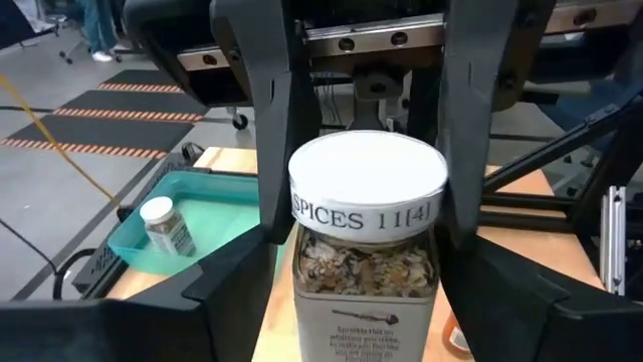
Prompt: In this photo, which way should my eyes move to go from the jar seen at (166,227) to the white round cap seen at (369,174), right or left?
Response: Right

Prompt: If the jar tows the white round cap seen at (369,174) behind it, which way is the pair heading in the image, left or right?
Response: Left

